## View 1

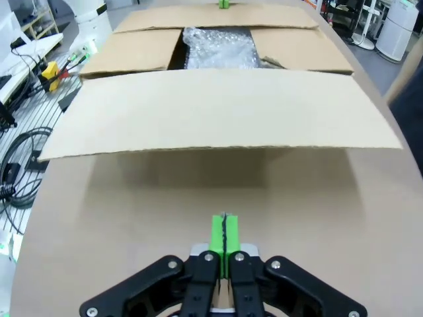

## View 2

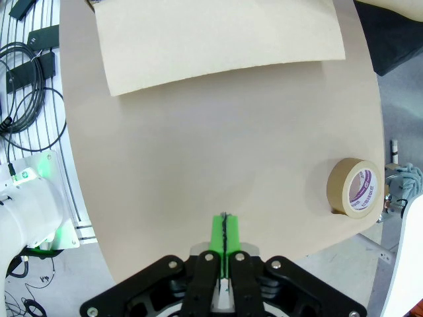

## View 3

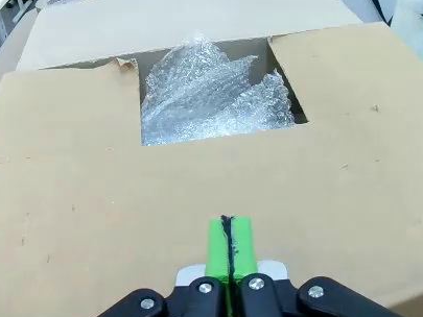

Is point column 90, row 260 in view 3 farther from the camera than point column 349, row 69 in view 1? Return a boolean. false
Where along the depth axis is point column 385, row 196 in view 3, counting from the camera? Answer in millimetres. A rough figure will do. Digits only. 184
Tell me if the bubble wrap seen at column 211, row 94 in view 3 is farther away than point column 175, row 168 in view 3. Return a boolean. true
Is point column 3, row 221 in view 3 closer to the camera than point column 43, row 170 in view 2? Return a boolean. true
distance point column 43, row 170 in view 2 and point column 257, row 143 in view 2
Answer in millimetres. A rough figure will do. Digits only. 469
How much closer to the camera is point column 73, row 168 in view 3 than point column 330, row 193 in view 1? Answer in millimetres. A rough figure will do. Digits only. 56
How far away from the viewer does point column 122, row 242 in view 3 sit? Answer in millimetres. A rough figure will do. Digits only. 174
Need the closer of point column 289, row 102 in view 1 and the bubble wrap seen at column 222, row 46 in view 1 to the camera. point column 289, row 102 in view 1
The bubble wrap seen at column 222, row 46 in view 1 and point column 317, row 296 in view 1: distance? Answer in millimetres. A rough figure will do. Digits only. 299
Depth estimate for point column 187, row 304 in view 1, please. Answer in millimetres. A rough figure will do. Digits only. 78
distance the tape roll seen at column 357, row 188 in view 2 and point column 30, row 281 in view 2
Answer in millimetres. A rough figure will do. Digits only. 2022
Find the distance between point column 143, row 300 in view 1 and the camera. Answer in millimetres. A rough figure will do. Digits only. 84
